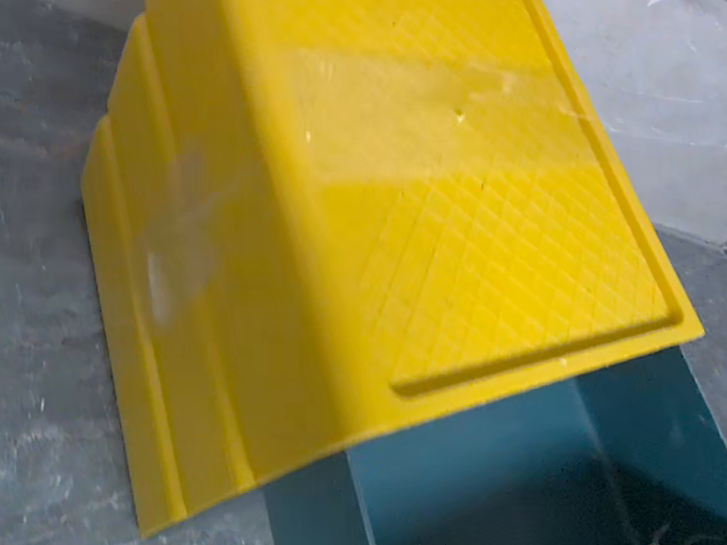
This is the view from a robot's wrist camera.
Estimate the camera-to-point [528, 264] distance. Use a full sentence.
From the lens, point [528, 264] is about 23.3 centimetres away.
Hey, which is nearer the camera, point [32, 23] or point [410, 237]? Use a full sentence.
In the comparison between point [32, 23] and point [410, 237], the closer to the camera is point [410, 237].
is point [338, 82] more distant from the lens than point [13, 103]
Nope
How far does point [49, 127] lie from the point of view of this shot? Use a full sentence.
The camera sees point [49, 127] at a depth of 39.4 centimetres.
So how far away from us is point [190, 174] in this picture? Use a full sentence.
The range from the camera to point [190, 174] is 24.0 centimetres.
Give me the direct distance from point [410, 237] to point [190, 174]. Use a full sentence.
The vector from point [410, 237] to point [190, 174] has a length of 9.2 centimetres.
